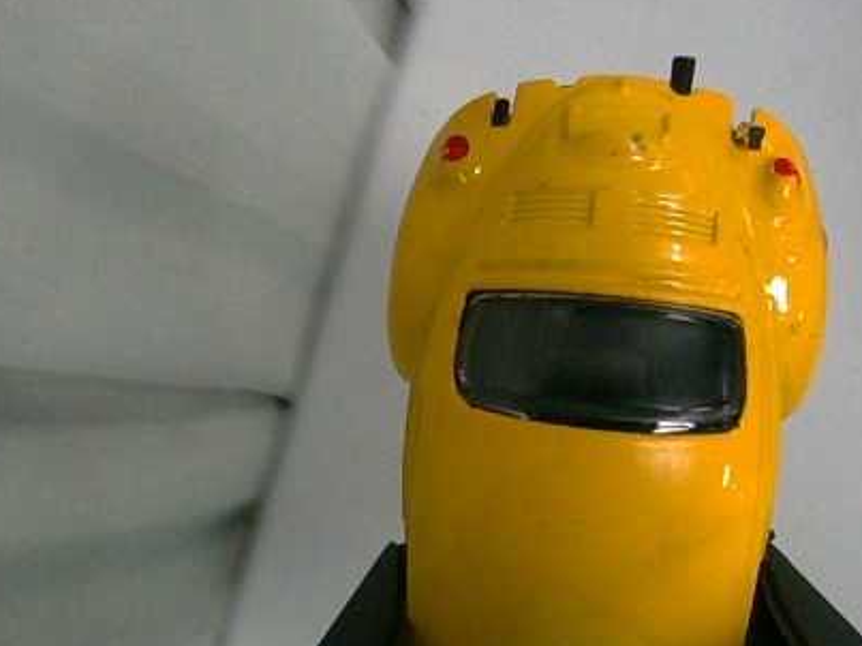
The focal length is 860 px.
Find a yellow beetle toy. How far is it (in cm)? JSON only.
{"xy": [602, 428], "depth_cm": 7.8}
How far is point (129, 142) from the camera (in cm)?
17.8
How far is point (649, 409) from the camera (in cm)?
7.8
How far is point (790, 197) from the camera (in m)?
0.087
